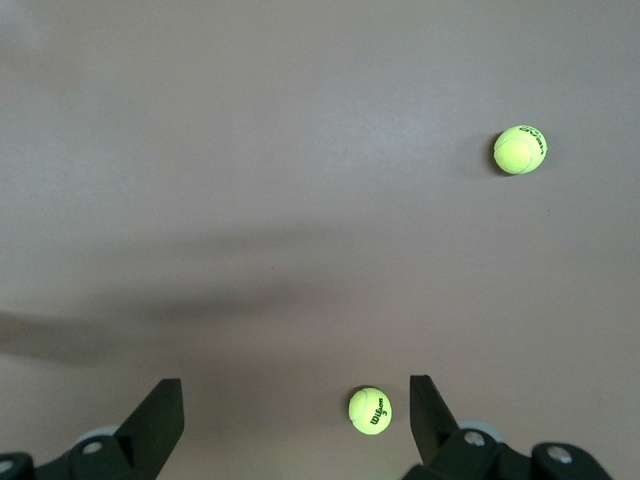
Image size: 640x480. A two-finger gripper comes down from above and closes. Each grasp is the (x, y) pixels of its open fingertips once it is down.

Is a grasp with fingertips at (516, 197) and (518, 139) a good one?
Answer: No

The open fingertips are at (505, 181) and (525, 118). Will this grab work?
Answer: Yes

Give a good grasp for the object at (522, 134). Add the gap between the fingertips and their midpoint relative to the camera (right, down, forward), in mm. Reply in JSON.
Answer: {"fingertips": [[514, 119], [518, 180]], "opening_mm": 84, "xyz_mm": [271, -127, 536]}

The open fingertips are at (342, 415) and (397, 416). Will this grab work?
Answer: Yes

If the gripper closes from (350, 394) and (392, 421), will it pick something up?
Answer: Yes

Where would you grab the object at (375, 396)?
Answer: [[343, 412], [396, 405]]

